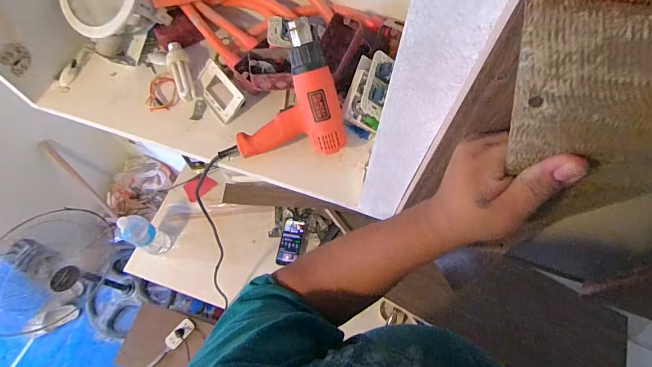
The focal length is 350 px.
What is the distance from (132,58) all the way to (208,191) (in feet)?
1.939

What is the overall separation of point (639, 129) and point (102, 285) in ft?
7.450

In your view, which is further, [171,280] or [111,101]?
[171,280]

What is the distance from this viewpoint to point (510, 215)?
252 mm

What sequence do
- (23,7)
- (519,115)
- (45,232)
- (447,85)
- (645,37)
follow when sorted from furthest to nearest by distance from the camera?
(45,232) → (23,7) → (447,85) → (519,115) → (645,37)

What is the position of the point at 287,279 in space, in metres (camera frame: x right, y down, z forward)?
(-0.044, 0.110, 0.399)

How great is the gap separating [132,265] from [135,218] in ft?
0.702

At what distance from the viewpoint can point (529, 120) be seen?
0.217 meters

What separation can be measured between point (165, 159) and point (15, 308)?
3.403ft

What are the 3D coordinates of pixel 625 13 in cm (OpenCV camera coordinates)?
(14.9, -8.5, 17.2)

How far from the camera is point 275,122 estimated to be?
585 mm

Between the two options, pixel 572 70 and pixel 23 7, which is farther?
pixel 23 7

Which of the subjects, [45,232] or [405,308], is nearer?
[405,308]

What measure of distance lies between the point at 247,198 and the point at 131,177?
3.216 feet

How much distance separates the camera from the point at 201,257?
124.1 centimetres

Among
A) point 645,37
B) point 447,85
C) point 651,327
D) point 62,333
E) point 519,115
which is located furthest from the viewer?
point 62,333

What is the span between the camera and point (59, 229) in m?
1.280

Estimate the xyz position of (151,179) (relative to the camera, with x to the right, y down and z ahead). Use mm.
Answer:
(-961, -20, 1923)

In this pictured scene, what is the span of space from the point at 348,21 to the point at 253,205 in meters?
0.809

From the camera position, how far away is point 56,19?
25.62 inches

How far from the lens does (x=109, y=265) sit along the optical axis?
6.449ft

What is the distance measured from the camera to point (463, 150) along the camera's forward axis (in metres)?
0.266

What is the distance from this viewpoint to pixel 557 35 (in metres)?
0.185
